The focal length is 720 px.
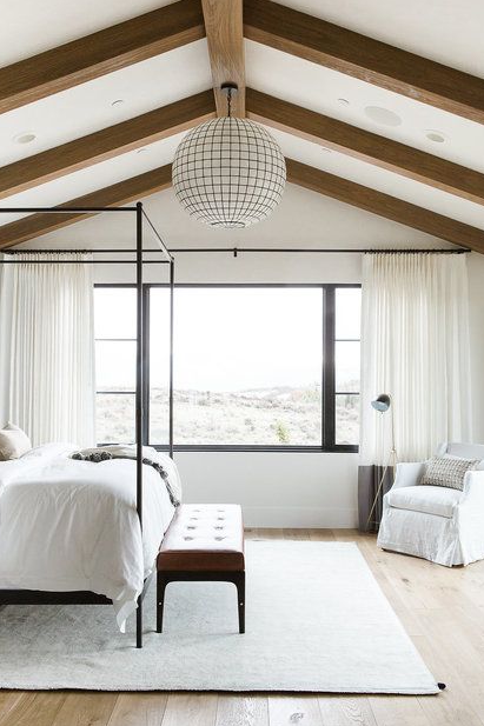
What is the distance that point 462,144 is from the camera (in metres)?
4.70

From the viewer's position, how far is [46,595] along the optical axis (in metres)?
3.48

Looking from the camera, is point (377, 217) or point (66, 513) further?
point (377, 217)

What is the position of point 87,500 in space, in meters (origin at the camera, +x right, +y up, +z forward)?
(-0.74, -0.66, 3.49)

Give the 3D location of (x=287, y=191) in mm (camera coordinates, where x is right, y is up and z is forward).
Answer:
(415, 1555, 6553)

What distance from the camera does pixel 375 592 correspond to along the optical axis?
14.5 ft

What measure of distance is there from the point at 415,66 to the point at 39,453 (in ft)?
10.0

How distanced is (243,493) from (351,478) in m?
0.98

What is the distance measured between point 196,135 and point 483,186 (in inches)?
102

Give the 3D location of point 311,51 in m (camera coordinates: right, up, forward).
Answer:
(0.37, 1.68, 3.89)

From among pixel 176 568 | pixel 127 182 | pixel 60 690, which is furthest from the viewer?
pixel 127 182

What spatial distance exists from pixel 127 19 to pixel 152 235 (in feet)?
9.42

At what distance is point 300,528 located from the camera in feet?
21.1

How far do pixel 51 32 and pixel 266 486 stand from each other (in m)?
4.14

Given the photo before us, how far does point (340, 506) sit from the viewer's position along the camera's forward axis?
6.47 m

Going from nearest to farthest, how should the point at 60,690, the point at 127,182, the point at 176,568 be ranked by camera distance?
the point at 60,690, the point at 176,568, the point at 127,182

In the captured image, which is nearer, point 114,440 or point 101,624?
point 101,624

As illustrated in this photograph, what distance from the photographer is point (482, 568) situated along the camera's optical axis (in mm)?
5009

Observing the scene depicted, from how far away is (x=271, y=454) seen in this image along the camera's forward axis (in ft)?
21.3

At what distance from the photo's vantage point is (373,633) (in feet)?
12.2

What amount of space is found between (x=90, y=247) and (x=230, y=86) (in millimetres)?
2474

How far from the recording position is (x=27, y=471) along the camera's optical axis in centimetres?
378

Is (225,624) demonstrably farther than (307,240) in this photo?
No
